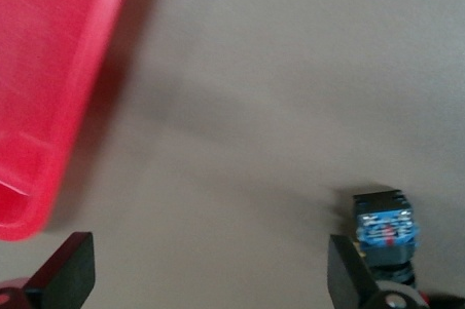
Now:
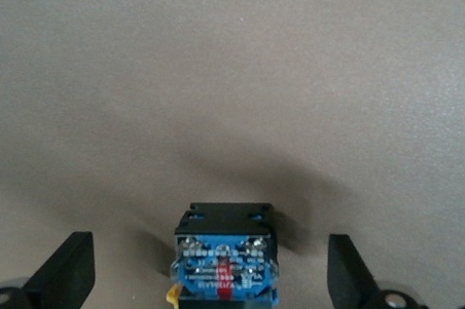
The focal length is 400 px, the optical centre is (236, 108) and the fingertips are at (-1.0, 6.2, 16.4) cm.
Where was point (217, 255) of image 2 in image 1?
[382, 222]
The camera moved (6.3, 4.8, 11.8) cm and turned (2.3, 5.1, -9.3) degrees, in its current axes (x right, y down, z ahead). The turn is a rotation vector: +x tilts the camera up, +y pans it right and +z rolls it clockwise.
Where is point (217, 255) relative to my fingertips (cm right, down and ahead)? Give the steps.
Match in image 1: (382, 222)
Lens distortion: small
Corrected for the turn = (382, 222) rotated by (-2.3, -5.1, 9.3) degrees = (323, 255)
Disparity in x = 323 - 217 = 106 px
Pixels from centre = 323 - 236 = 87 px
Depth = (focal length * move right - pixels from centre * move ahead) / disparity = (400 * 6.3 - 87 * 11.8) / 106 = (2520 - 1026.6) / 106 = 1493.4 / 106 = 14.1 cm
Right of the camera = (x - centre x) * depth / focal length = (217 - 236) * 14.1 / 400 = -0.7 cm
Down from the camera = (y - centre y) * depth / focal length = (255 - 108) * 14.1 / 400 = 5.2 cm
From the fingertips = (right, down, depth) - fingertips = (-0.7, 5.2, 14.1) - (-1.0, 6.2, 16.4) = (0.3, -1.0, -2.3) cm
Between the fingers? maybe
